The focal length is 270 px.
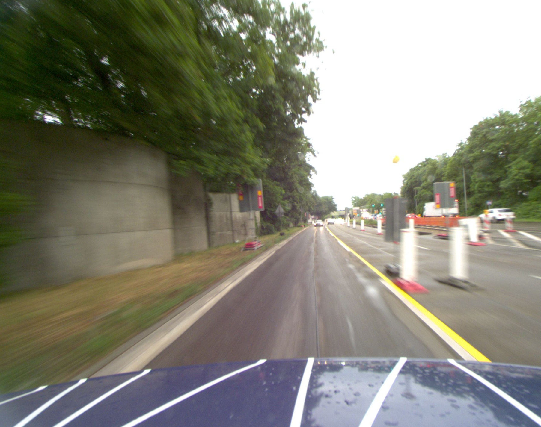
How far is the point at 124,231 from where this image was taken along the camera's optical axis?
8.98m

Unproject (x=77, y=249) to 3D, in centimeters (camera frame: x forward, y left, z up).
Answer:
(825, 510, -99)

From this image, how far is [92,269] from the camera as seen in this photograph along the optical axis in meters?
8.38

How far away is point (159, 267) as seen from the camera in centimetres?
1001

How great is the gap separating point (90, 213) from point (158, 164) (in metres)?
2.89

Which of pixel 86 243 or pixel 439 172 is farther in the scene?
pixel 439 172

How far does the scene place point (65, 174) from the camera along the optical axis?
823 centimetres

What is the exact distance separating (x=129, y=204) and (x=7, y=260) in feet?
13.0

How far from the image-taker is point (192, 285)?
675 centimetres

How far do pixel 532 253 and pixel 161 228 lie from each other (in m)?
13.9

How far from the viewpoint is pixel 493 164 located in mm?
39885

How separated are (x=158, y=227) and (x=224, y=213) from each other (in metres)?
11.7

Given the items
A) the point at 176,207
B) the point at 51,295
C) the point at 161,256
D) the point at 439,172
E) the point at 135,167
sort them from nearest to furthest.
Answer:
the point at 51,295, the point at 135,167, the point at 161,256, the point at 176,207, the point at 439,172

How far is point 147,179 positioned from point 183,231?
4197 mm

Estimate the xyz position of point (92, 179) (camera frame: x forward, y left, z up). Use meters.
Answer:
(8.53, 4.85, 0.92)

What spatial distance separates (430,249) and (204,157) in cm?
1074

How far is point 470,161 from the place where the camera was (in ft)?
137

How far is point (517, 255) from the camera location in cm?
884

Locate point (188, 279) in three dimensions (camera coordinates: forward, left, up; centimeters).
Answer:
(761, 210, -176)

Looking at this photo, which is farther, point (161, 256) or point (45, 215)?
point (161, 256)

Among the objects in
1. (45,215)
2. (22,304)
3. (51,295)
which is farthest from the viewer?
(45,215)

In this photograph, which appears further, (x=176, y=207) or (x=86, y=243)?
(x=176, y=207)

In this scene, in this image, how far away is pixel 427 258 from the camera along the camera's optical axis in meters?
9.64
